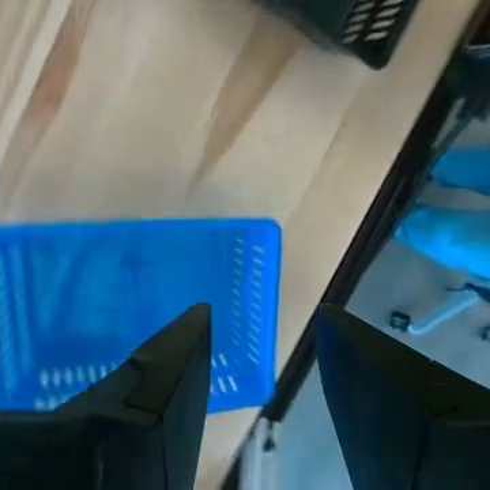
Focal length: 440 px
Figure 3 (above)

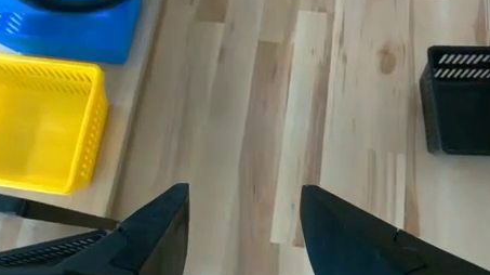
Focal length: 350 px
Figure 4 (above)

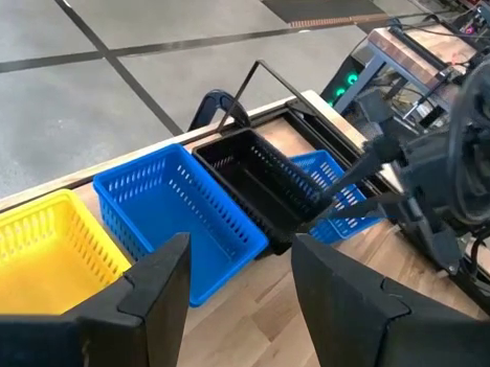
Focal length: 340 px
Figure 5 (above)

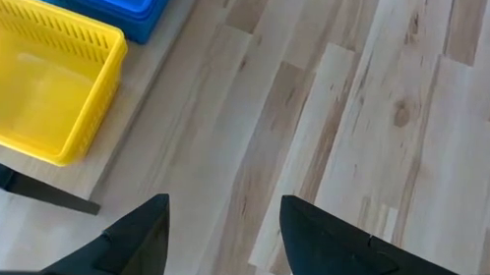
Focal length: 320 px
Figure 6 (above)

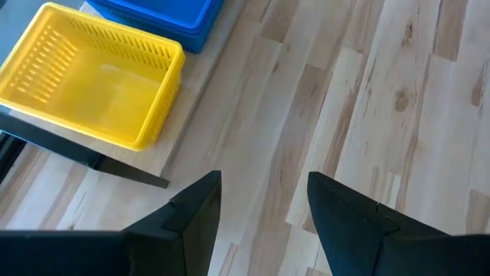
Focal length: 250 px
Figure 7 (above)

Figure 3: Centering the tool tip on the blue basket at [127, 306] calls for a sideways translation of 3.1 inches to the left.
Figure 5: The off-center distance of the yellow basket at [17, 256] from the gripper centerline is 7.7 inches to the left.
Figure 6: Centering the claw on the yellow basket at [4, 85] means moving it 8.0 inches to the left and 0.6 inches up.
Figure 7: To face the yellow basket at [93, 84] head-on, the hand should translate 8.1 inches to the left and 0.6 inches up.
